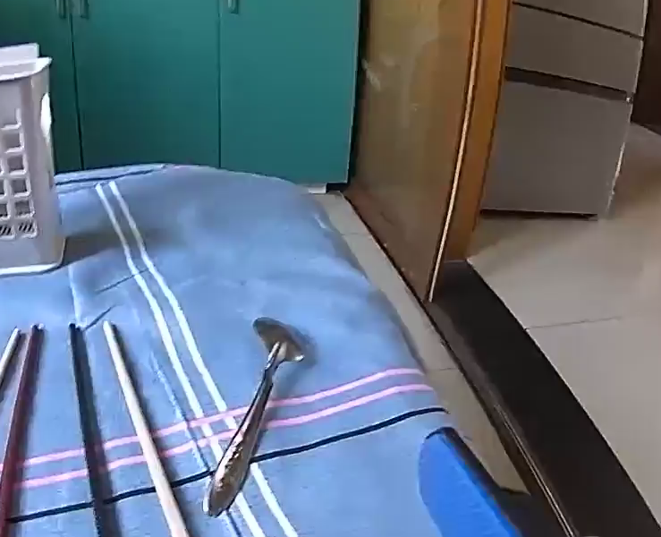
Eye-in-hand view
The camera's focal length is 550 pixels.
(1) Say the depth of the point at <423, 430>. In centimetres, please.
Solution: That's 29.5 cm.
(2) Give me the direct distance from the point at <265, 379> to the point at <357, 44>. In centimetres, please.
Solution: Estimated: 147.9 cm.
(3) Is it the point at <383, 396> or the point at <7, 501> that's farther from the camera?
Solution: The point at <383, 396> is deeper.
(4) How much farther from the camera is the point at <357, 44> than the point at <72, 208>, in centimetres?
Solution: Depth difference is 111.7 cm.
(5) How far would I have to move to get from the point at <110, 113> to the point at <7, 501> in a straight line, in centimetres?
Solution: ~147.0 cm
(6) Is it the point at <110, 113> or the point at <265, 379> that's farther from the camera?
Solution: The point at <110, 113>, it's more distant.
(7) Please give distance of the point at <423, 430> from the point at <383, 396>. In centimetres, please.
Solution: They're about 3.3 cm apart.
